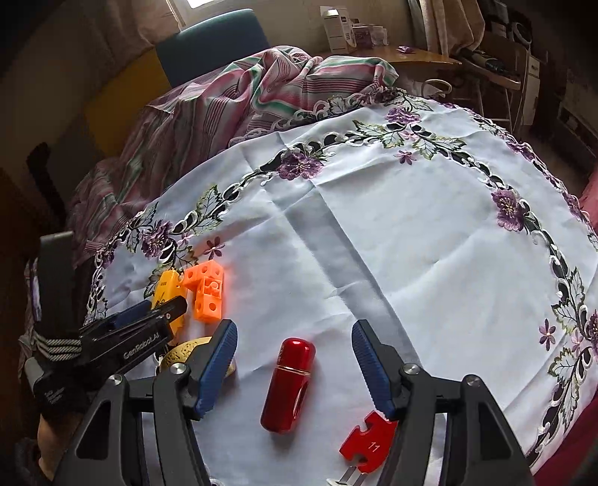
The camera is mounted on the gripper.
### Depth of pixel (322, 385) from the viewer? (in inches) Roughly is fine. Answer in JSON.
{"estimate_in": 6}

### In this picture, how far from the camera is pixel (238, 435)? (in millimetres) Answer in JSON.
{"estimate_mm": 145}

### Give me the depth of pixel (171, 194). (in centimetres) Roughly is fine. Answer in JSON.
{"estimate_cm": 34}

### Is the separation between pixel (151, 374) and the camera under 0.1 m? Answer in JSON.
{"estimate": false}

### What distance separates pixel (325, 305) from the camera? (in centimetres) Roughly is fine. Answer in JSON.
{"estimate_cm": 19}

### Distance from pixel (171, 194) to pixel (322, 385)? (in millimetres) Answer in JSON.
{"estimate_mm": 358}

